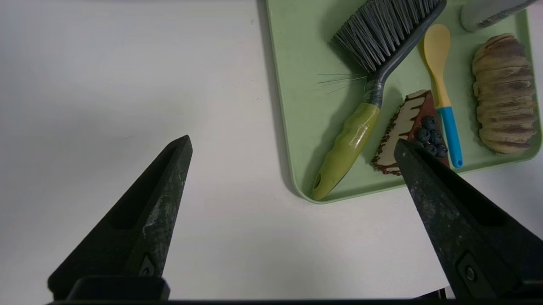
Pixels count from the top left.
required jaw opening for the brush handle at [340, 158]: 27 mm
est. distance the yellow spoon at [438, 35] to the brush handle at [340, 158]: 219 mm
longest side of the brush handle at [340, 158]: 144 mm
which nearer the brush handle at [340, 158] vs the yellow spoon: the brush handle
